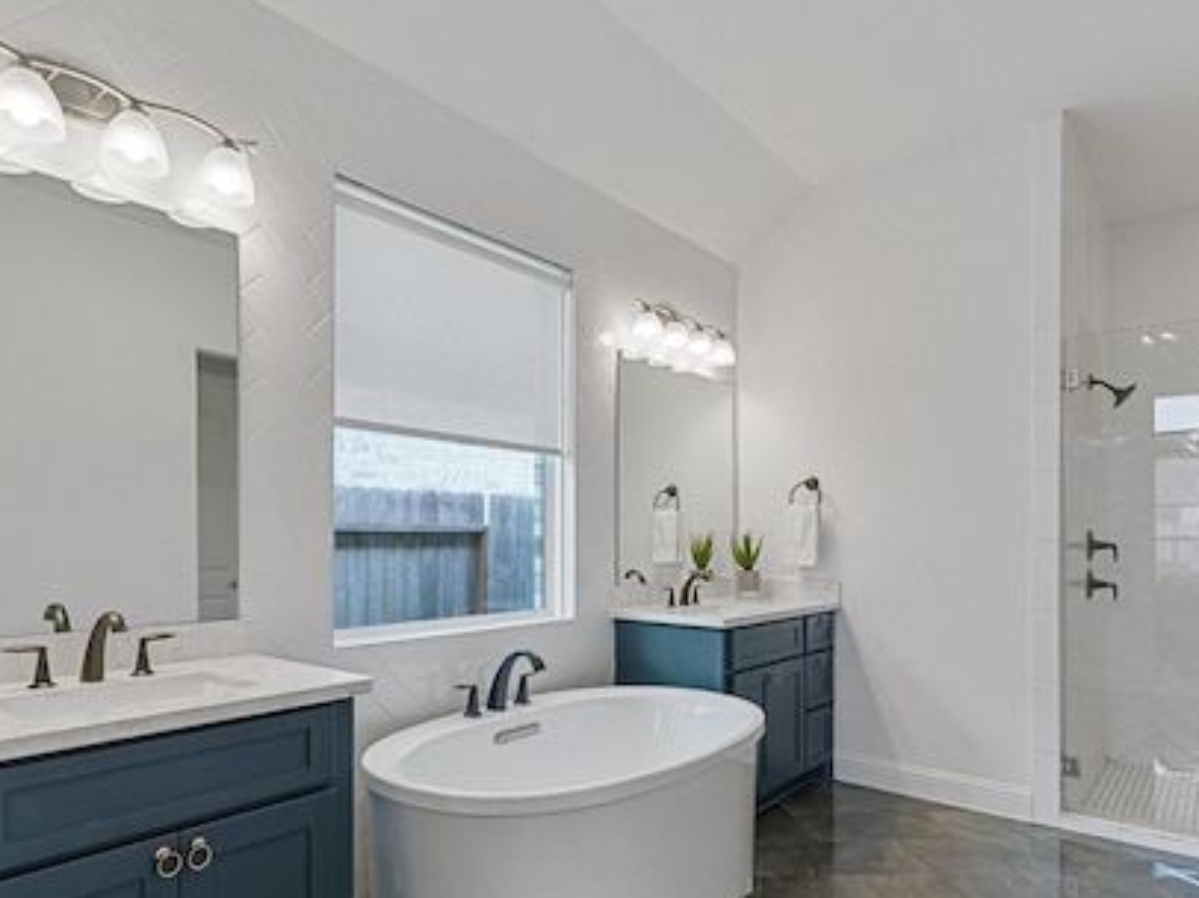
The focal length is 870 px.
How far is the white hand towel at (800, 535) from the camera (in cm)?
410.2
